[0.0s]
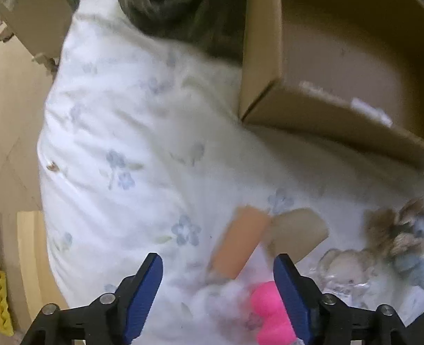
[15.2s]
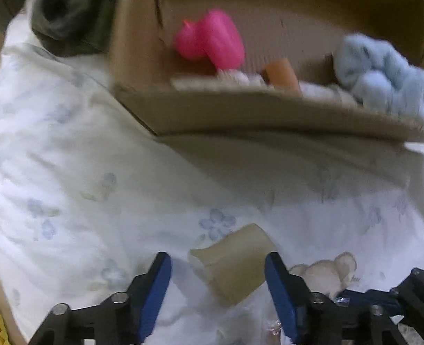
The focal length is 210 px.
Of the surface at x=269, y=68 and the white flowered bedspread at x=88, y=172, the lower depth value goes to the white flowered bedspread at x=88, y=172.
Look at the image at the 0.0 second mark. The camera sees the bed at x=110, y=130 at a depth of sixteen centimetres.
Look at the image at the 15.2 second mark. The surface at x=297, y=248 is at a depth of thirteen centimetres.
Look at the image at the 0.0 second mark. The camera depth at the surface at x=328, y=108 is nine centimetres.
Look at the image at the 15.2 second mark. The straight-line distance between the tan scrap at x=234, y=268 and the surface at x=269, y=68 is fifteen centimetres.
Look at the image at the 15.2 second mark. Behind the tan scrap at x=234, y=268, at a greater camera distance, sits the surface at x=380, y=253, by two centimetres.
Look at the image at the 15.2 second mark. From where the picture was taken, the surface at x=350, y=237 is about fourteen centimetres away.
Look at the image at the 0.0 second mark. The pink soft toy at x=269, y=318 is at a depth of eleven centimetres.
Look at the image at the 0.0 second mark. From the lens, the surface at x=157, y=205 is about fifteen centimetres away.
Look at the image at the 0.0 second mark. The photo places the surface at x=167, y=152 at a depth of sixteen centimetres.
